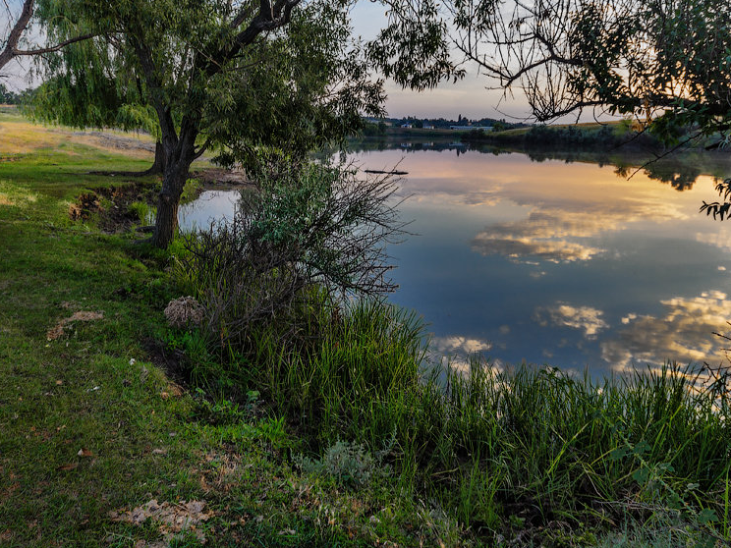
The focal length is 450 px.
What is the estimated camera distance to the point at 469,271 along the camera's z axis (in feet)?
50.4

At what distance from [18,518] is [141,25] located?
25.6ft

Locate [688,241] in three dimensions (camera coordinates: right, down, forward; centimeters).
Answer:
(1353, -153, 1955)

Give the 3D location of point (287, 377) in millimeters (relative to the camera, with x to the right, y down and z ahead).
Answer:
(-1097, 1385, 6373)

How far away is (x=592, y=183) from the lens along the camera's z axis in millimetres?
37891

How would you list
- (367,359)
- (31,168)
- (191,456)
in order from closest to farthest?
(191,456), (367,359), (31,168)

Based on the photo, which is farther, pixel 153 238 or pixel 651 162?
pixel 153 238

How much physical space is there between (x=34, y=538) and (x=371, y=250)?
5810 millimetres

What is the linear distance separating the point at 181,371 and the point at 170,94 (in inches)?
212

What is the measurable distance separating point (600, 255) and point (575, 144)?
5299 cm

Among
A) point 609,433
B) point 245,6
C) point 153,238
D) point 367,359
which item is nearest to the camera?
point 609,433

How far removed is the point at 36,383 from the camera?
5.16 metres

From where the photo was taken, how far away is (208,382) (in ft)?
20.6

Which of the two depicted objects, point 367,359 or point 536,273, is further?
point 536,273

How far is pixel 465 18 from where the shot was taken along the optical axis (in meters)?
8.35

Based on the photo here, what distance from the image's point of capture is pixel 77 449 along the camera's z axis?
4.33 m

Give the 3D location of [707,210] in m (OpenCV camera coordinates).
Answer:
(4.09, -0.80, 5.54)

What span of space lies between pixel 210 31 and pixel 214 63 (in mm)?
563

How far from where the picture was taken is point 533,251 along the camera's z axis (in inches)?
708

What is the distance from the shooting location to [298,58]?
31.9ft

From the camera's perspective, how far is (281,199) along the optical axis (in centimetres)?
733

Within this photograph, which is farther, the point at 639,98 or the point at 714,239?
the point at 714,239

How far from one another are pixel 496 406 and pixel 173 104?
7776 mm
